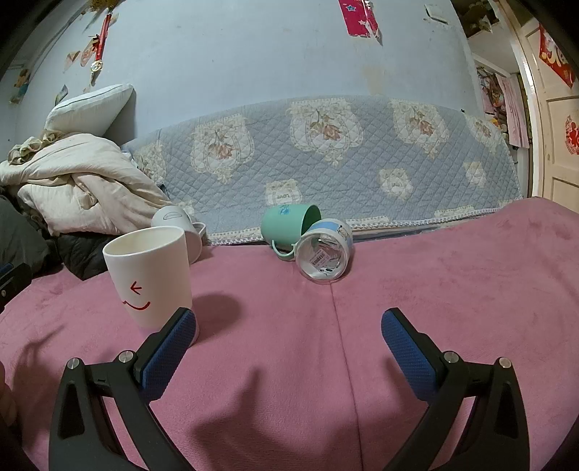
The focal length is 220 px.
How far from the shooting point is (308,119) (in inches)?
20.64

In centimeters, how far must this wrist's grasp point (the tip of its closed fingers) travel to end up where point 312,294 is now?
17.2

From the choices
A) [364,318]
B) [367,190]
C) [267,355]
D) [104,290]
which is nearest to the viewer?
[267,355]

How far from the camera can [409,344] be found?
0.254 feet

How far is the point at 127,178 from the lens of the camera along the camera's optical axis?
39.0 centimetres

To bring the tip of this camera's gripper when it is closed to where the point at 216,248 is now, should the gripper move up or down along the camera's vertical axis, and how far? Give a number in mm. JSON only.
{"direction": "up", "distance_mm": 29}

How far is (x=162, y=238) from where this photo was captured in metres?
0.189

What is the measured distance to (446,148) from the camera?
48.5cm

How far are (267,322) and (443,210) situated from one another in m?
0.526

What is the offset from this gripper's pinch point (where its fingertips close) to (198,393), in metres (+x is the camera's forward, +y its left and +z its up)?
(0.006, 0.071, -0.079)

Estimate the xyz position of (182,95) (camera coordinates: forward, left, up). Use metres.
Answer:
(0.591, 0.375, 0.525)

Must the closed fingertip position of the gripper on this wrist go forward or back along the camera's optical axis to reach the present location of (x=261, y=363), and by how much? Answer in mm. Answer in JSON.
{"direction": "forward", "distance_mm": 44}

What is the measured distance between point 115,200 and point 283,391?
0.474m

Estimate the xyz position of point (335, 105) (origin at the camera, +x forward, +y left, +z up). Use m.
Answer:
(0.511, -0.127, 0.378)

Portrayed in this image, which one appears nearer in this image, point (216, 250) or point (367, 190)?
point (216, 250)

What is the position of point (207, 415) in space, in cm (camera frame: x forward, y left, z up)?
(11.6, 5.8, -12.2)

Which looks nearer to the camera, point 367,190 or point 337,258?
point 337,258

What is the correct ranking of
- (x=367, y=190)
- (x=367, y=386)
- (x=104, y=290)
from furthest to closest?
(x=367, y=190) → (x=104, y=290) → (x=367, y=386)

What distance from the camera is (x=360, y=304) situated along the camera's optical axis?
250 mm

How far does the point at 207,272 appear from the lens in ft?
1.097

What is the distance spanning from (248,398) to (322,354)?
3.39 inches

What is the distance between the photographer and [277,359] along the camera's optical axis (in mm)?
180

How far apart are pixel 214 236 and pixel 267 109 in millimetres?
372

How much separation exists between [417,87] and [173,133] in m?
0.827

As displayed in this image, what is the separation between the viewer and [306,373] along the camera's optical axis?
0.170 m

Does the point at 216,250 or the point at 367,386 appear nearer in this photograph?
the point at 367,386

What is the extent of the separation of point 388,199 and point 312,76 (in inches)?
17.92
